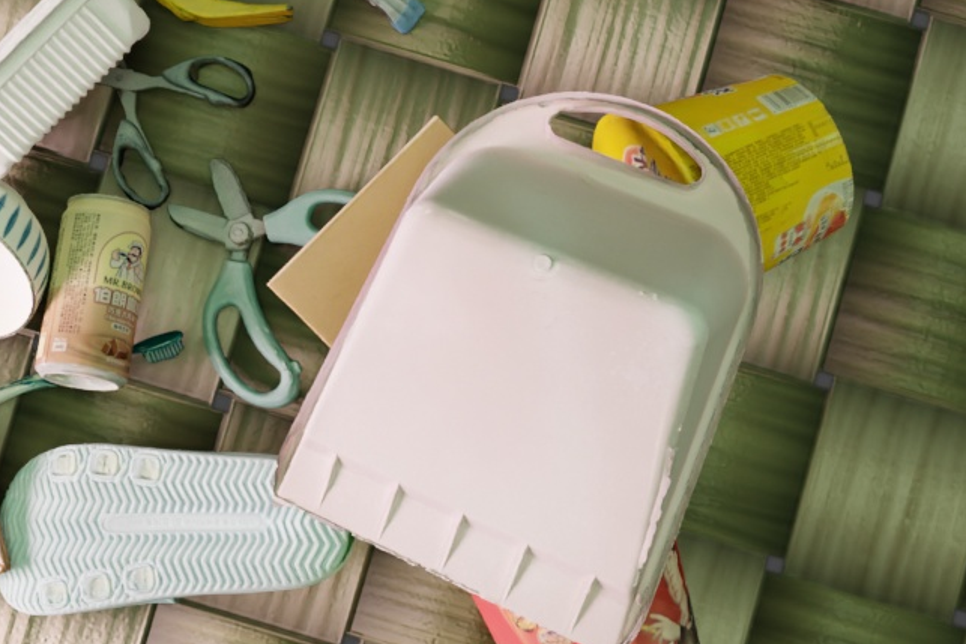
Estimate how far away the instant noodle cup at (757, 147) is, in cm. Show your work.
Opposite edges: (606, 114), (805, 250)
True size ≈ 14.9 cm
Size in pixels = √((805 - 606)² + (250 - 114)²) = 241 px
Focal length ≈ 1380 px
Depth = focal length · true size / size in pixels = 1380 · 14.9 / 241 = 85.3 cm
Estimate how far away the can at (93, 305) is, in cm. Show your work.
Opposite edges: (111, 195), (76, 388)
True size ≈ 12.5 cm
Size in pixels = √((111 - 76)² + (388 - 195)²) = 196 px
Depth = focal length · true size / size in pixels = 1380 · 12.5 / 196 = 88.0 cm
